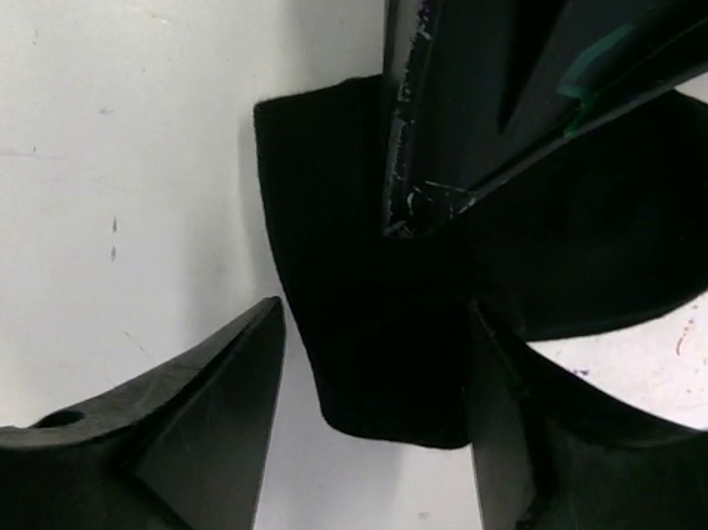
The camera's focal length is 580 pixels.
Operator: Compute the distance from the fingertips to the dark fabric at x=642, y=212.
Robot: 87 mm
